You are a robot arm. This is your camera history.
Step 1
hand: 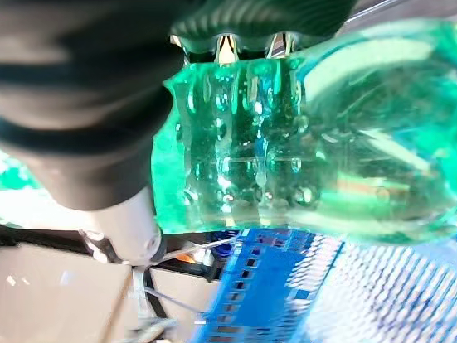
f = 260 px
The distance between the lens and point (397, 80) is 9.0 cm.
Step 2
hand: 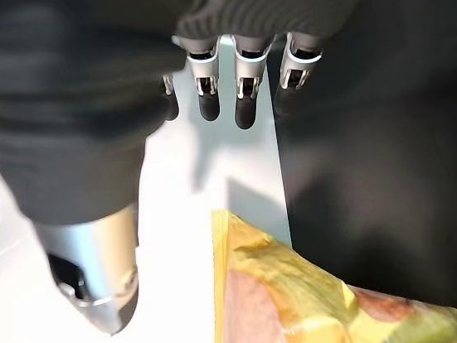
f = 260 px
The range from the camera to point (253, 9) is 6.6 cm.
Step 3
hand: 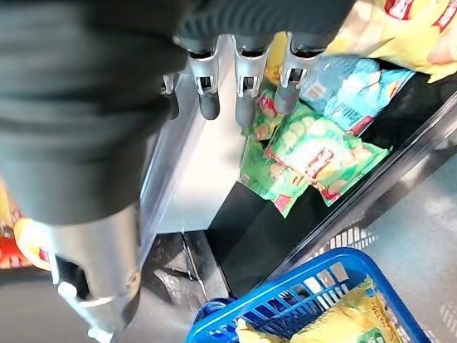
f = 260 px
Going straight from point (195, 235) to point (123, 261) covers 81.0 cm.
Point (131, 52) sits 5.2 cm from the camera.
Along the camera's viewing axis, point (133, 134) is 6.2 cm out.
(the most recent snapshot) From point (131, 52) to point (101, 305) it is 9.6 cm.
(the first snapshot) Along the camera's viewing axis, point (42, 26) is 3.7 cm out.
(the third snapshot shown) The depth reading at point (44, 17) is 4.1 cm.
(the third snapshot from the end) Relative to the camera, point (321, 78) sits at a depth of 9.5 cm.
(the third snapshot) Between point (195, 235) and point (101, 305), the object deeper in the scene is point (195, 235).
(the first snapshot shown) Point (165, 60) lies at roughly 5.5 cm from the camera.
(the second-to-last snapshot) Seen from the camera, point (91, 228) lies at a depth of 5.8 cm.
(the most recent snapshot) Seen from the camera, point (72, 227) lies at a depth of 7.2 cm.
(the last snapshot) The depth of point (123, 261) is 9.1 cm.
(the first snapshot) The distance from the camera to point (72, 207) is 6.9 cm.
